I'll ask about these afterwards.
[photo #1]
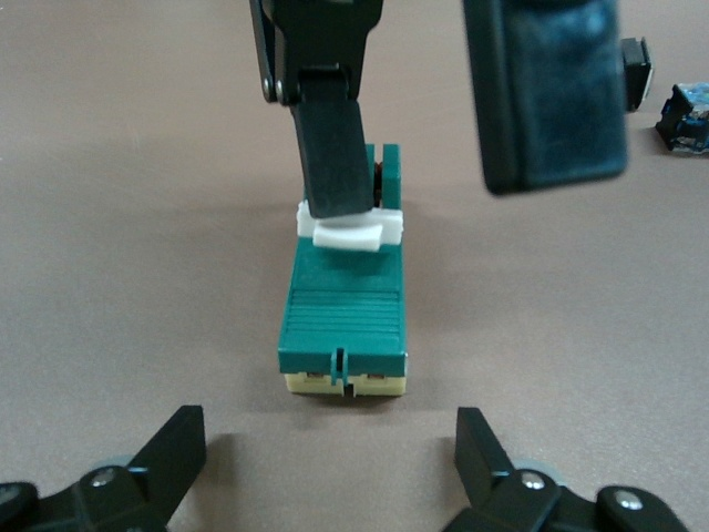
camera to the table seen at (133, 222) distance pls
Roughly 23.4 centimeters
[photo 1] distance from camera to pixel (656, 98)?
Roughly 32.3 centimeters
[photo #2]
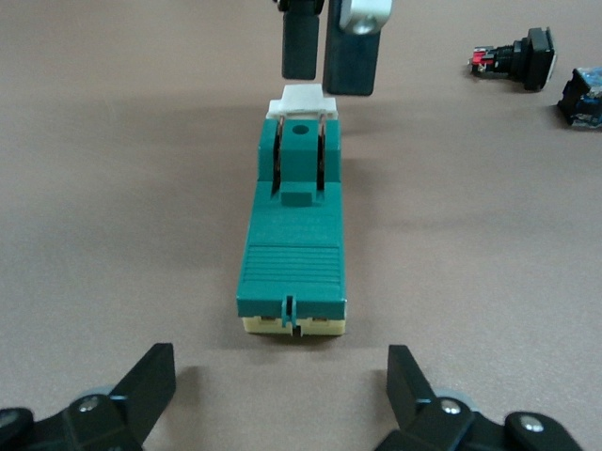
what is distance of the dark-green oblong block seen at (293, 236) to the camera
Roughly 16.2 centimeters
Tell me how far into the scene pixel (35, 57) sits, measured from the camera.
Roughly 37.0 centimeters
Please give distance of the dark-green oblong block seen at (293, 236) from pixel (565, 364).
Roughly 12.6 centimeters
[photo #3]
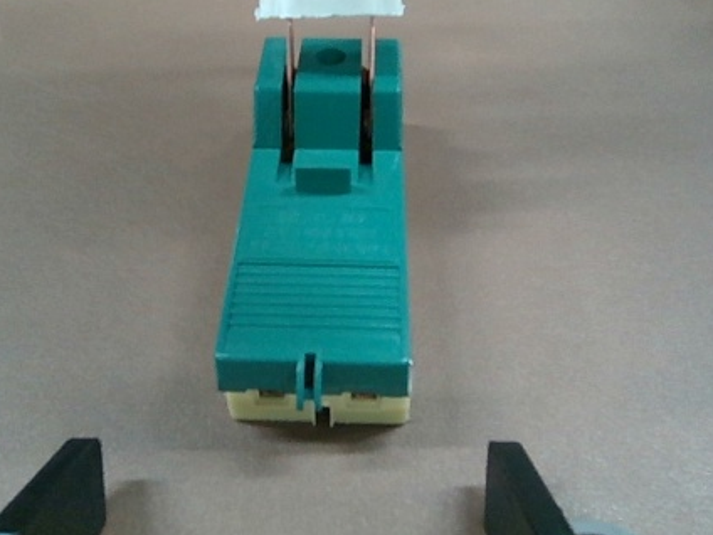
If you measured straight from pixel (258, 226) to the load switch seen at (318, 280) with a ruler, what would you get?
Roughly 2.4 centimeters
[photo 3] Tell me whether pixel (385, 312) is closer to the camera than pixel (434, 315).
Yes
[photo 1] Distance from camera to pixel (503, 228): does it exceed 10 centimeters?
Yes
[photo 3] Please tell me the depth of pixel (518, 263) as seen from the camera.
Roughly 19.7 centimeters
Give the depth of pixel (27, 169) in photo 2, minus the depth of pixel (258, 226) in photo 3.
7.9 centimeters
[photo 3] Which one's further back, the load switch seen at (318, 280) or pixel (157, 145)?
Pixel (157, 145)
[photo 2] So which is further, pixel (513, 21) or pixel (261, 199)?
Pixel (513, 21)
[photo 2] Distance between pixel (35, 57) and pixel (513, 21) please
Roughly 52.4 centimeters
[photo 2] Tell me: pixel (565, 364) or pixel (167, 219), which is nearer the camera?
Pixel (565, 364)
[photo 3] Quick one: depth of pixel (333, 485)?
Roughly 15.4 centimeters
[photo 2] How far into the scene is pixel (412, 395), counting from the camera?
Roughly 11.6 centimeters
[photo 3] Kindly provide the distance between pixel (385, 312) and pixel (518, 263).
Roughly 6.4 centimeters
